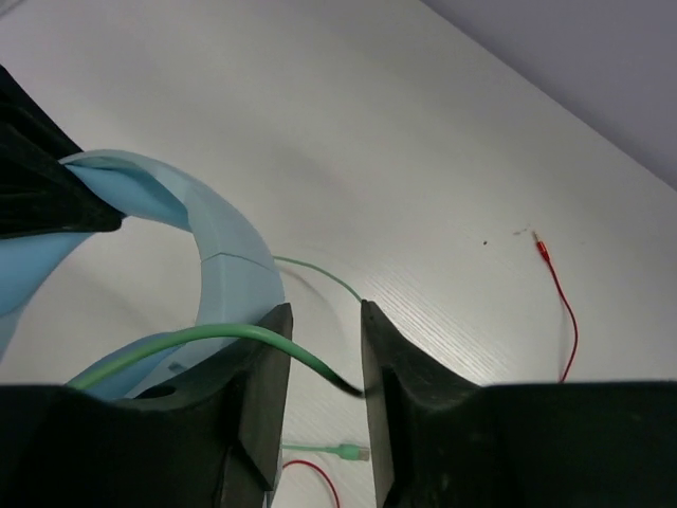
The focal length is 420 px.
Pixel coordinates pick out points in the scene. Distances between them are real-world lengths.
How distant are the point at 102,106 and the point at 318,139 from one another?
24.9 centimetres

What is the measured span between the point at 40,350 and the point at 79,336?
0.123 ft

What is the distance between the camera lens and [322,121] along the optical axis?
497 millimetres

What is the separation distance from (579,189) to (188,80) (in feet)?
1.613

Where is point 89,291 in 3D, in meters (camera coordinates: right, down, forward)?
(-0.256, 0.035, 0.423)

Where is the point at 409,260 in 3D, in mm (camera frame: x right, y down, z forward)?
(77, 4, 469)

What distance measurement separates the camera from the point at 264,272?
6.13 inches

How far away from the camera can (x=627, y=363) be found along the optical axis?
468 mm

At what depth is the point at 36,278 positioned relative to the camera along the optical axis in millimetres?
208

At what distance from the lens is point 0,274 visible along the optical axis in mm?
194

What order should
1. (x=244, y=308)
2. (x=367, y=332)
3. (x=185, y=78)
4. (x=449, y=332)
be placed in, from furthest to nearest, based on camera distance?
(x=185, y=78) → (x=449, y=332) → (x=244, y=308) → (x=367, y=332)

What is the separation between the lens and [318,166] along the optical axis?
1.584ft

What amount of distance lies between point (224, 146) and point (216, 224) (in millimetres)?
360

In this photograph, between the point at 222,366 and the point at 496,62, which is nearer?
the point at 222,366

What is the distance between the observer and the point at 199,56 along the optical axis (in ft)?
1.637

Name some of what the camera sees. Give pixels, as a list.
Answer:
- thin pale green cable (189, 340)

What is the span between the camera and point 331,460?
0.411 m
